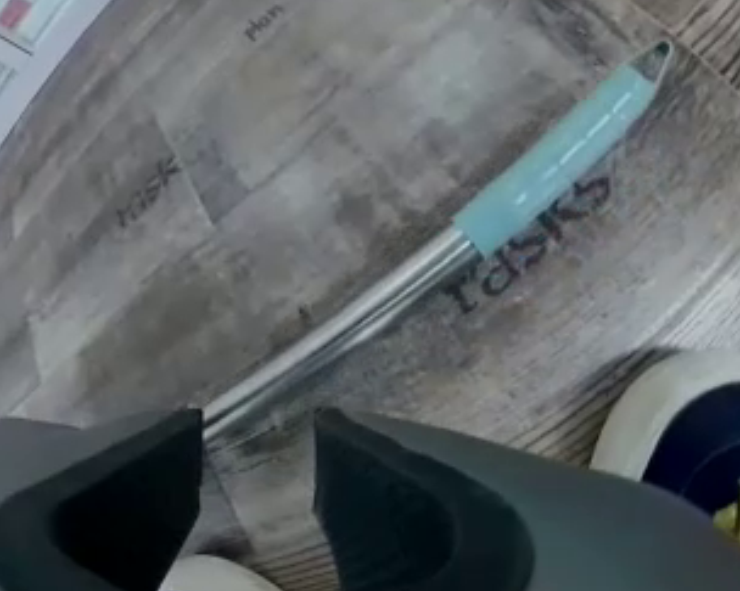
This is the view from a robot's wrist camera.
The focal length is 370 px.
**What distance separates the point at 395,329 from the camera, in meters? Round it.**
0.20 m

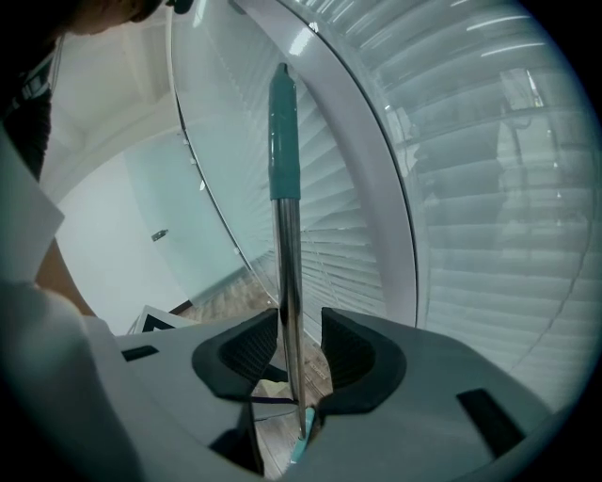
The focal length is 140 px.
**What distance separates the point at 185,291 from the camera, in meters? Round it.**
1.55 m

